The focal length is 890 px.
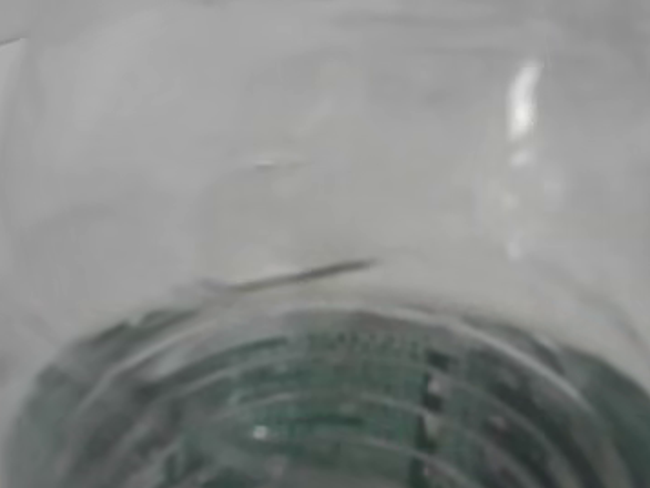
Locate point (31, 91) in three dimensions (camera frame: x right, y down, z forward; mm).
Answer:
(-147, -76, 449)

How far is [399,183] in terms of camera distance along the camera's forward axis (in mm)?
384

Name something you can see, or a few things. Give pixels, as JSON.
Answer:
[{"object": "bottle", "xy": [366, 346]}]

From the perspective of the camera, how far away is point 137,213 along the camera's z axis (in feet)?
1.106

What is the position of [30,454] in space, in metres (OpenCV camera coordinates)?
(-0.071, 0.051, 0.216)

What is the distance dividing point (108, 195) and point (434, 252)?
0.423ft

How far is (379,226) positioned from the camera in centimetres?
34.5

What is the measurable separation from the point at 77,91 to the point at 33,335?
22.0 centimetres

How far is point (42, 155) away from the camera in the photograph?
1.249ft

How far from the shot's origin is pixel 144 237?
1.048ft

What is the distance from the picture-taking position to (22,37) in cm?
54.2

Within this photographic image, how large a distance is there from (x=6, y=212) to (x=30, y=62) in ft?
0.604

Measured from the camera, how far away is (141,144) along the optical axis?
397mm

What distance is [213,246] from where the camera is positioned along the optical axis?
31.8 cm
